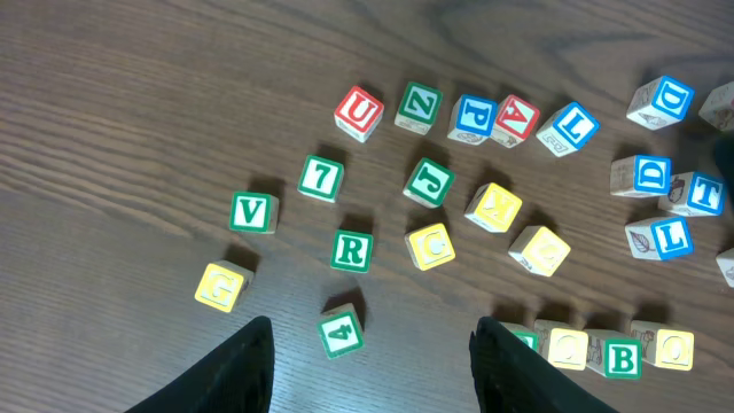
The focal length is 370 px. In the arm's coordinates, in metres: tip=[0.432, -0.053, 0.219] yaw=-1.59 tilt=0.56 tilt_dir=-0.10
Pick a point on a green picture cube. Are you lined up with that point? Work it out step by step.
Green picture cube: at (350, 252)
Where the gripper would land: (353, 275)
Offset right in the image ≈ -0.003 m
Offset up in the image ≈ 0.017 m
Image right, in the arm's axes = (cos(yaw), sin(yaw)) = (cos(-1.59), sin(-1.59)) = (-0.019, -1.000)
Image up, in the arm's axes = (-sin(yaw), cos(yaw)) = (1.000, -0.019)
Move = offset right × image right + offset up × image up = -0.003 × (-0.019, -1.000) + 0.017 × (1.000, -0.019) = (0.017, 0.003) m
Goal = tip + move = (0.432, -0.053) + (0.017, 0.003) = (0.449, -0.050) m
Distance to move = √(0.017² + 0.003²) = 0.017 m
Lined up (within 0.02 m)? 0.017 < 0.02, so yes
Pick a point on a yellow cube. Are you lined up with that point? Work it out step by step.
Yellow cube: at (429, 242)
Where the gripper would land: (353, 275)
Offset right in the image ≈ 0.059 m
Offset up in the image ≈ 0.025 m
Image right, in the arm's axes = (cos(yaw), sin(yaw)) = (cos(-1.59), sin(-1.59)) = (-0.019, -1.000)
Image up, in the arm's axes = (-sin(yaw), cos(yaw)) = (1.000, -0.019)
Move = offset right × image right + offset up × image up = 0.059 × (-0.019, -1.000) + 0.025 × (1.000, -0.019) = (0.024, -0.059) m
Goal = tip + move = (0.432, -0.053) + (0.024, -0.059) = (0.456, -0.112) m
Distance to move = √(0.024² + (-0.059)²) = 0.064 m
Lined up (within 0.02 m)? 0.064 ≥ 0.02, so no
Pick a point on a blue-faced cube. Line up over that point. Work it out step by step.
Blue-faced cube: at (663, 98)
Where the gripper would land: (353, 275)
Offset right in the image ≈ 0.254 m
Offset up in the image ≈ 0.147 m
Image right, in the arm's axes = (cos(yaw), sin(yaw)) = (cos(-1.59), sin(-1.59)) = (-0.019, -1.000)
Image up, in the arm's axes = (-sin(yaw), cos(yaw)) = (1.000, -0.019)
Move = offset right × image right + offset up × image up = 0.254 × (-0.019, -1.000) + 0.147 × (1.000, -0.019) = (0.142, -0.257) m
Goal = tip + move = (0.432, -0.053) + (0.142, -0.257) = (0.574, -0.310) m
Distance to move = √(0.142² + (-0.257)²) = 0.294 m
Lined up before the move (within 0.02 m)? 0.294 ≥ 0.02, so no
